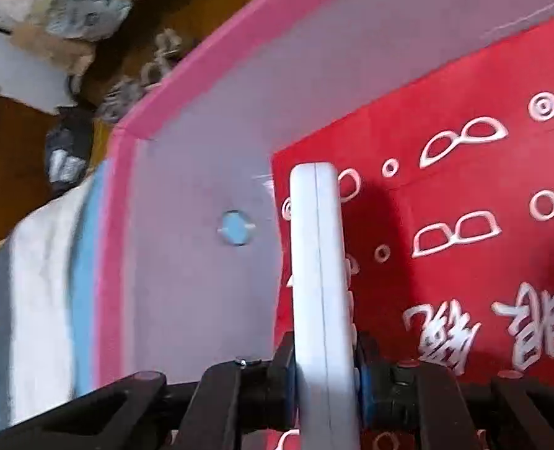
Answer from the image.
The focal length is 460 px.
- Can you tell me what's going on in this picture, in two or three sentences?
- A dark gripper is holding a slim white object over an open container with a pink rim and pale inner walls. The container's bottom is red with white line drawings on it. The surroundings beyond the rim are blurry and look cluttered.
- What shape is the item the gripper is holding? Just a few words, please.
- Long, thin and rectangular
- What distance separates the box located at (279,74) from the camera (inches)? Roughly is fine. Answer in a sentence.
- Relative to the camera, the box located at (279,74) sits at a depth of 7 inches.
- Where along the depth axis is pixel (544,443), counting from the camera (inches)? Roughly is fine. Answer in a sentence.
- Relative to the camera, pixel (544,443) sits at a depth of 2 inches.
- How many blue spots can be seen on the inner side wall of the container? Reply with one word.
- One
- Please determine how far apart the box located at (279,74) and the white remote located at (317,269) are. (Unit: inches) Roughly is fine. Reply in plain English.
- Straight-line distance, the box located at (279,74) to the white remote located at (317,269): 3 inches.
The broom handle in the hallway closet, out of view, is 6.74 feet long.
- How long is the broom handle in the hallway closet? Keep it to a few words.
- 6.74 feet
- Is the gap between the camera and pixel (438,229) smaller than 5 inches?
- Nope.
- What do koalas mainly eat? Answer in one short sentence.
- Koalas mainly eat eucalyptus leaves.
